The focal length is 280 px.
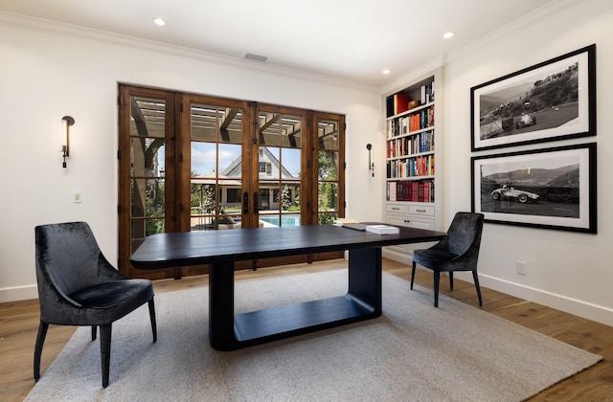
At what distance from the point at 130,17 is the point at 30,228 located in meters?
2.43

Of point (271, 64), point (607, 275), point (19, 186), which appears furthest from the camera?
point (271, 64)

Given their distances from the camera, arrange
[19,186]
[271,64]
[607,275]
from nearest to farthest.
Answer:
[607,275], [19,186], [271,64]

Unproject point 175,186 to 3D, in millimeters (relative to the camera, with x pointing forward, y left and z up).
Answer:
(3645, 1696, 193)

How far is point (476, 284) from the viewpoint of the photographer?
271 centimetres

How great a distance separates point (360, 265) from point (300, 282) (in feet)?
3.55

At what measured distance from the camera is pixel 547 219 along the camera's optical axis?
108 inches

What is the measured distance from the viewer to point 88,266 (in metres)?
1.96

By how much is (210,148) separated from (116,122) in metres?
1.08

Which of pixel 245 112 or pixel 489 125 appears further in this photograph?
pixel 245 112

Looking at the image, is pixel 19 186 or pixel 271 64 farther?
pixel 271 64

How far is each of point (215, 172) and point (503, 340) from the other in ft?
11.5

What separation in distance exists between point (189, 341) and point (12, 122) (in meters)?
2.94

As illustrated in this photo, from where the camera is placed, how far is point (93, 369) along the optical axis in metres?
1.71

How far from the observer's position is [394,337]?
2.09 m

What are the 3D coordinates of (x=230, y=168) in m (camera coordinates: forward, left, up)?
(3.92, 1.06, 0.45)

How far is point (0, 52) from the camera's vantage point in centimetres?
283

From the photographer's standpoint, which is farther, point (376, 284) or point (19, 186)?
point (19, 186)

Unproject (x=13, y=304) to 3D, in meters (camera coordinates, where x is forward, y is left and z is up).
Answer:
(2.80, 2.91, -1.03)

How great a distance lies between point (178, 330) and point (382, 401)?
1593mm

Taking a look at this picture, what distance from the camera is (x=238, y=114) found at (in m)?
3.97

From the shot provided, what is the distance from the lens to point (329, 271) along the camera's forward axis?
394 cm

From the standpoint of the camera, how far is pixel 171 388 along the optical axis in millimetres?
1546
